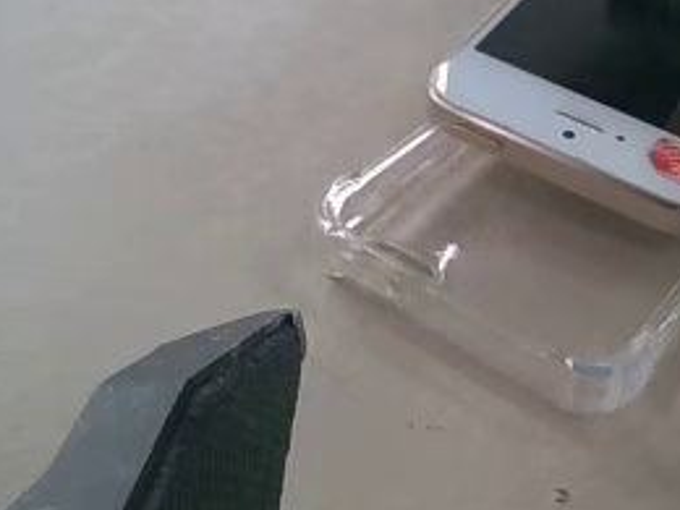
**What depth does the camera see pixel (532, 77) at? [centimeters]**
17.8 cm

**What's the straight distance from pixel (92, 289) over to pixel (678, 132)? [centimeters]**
9.8 cm

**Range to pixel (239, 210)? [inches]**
7.1 in

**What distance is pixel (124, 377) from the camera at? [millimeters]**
84 mm

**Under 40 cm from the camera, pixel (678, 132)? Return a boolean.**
true

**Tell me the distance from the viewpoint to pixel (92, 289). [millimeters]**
170 mm

